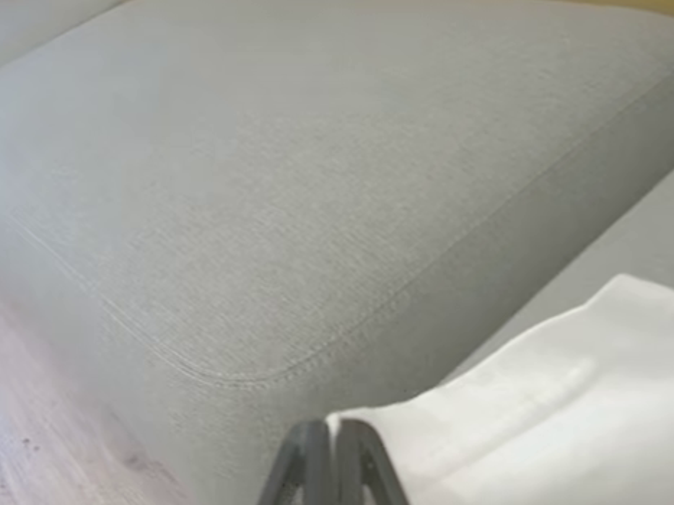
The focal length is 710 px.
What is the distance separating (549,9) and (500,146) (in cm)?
25.6

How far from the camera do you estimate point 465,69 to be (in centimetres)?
63.9

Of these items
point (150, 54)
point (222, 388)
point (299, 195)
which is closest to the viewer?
point (222, 388)

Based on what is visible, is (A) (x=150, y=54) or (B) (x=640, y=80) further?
(A) (x=150, y=54)

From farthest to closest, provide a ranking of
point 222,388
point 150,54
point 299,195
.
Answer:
point 150,54
point 299,195
point 222,388

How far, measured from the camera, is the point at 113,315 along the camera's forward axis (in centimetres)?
56.0

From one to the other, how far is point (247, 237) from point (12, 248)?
0.404 metres

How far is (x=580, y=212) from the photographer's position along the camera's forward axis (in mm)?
527

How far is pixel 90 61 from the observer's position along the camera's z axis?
103.3 cm

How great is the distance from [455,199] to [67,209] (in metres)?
0.395

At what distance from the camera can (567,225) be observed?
1.705 ft

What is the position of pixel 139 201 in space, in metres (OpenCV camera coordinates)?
(-0.175, -0.044, 0.639)

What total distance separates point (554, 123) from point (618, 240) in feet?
0.553

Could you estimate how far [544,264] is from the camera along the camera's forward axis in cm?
50.8

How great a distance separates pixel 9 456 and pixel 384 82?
75.6 cm

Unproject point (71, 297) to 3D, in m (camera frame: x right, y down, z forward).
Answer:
(-0.241, 0.041, 0.638)

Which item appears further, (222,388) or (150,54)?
(150,54)

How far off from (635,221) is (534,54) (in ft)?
0.837

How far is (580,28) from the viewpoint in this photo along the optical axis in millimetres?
659

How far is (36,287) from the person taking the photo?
2.409 ft

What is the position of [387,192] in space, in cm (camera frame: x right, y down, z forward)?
(3.6, -4.1, 52.3)

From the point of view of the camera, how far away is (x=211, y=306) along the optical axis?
49.4 centimetres
